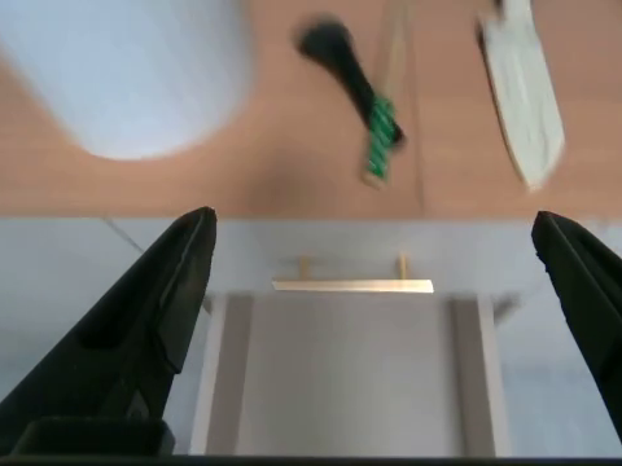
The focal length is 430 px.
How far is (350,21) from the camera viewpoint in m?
0.390

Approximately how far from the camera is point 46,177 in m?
0.326

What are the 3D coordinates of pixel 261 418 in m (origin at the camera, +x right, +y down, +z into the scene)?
(-0.073, 0.277, 0.637)

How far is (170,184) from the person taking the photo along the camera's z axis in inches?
12.30

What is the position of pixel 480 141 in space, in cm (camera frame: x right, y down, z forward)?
(12.7, -6.8, 30.6)

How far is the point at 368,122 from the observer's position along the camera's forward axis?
324 mm

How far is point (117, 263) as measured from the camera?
387 mm

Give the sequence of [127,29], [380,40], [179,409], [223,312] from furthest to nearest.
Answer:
1. [179,409]
2. [223,312]
3. [380,40]
4. [127,29]

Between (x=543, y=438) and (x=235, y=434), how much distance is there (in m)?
0.683

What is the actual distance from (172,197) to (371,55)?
20.5cm

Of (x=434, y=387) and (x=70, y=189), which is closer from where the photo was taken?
(x=70, y=189)

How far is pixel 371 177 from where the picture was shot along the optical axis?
11.80 inches

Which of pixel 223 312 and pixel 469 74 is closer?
pixel 469 74

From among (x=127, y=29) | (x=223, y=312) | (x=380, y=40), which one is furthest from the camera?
(x=223, y=312)

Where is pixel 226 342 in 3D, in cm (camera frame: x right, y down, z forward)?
(-11.2, 14.7, 57.6)

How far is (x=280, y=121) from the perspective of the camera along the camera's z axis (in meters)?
0.332

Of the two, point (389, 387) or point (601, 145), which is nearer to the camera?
point (601, 145)

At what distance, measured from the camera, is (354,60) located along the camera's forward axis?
348 millimetres

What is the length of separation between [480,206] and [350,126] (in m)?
0.115

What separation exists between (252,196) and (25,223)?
16.5 cm

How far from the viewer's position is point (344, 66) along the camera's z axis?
0.344 m

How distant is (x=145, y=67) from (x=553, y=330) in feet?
2.142

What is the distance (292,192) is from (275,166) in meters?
0.026
